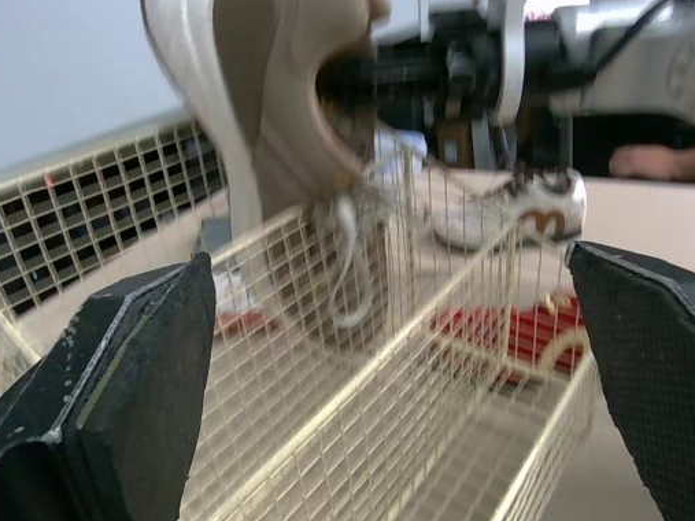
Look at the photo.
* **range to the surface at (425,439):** 35.7 cm
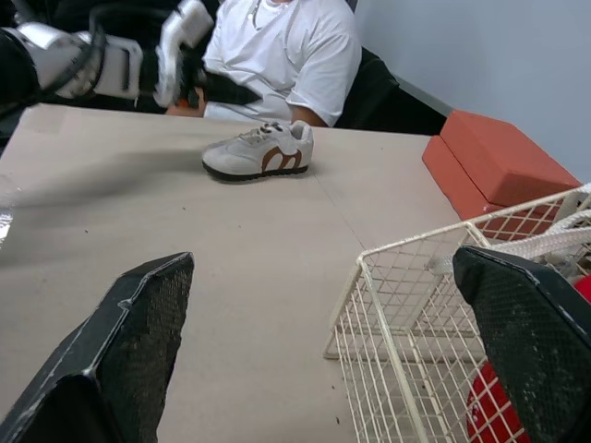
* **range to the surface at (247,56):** 85.9 cm
